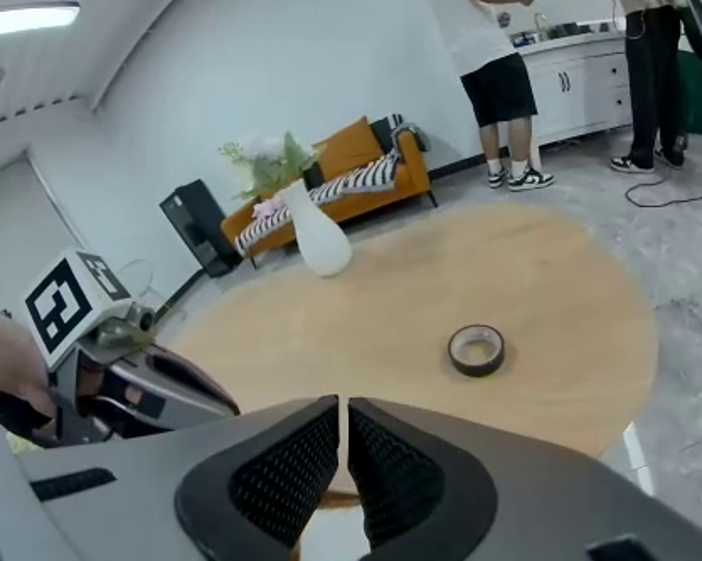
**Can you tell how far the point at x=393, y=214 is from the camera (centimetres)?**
184.2 centimetres, roughly.

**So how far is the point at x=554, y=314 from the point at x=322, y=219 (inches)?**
Straight line: 16.3 inches.

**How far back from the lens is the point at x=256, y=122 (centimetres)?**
It's roughly 198.1 centimetres from the lens.

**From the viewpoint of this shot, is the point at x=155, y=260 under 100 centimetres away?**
No.

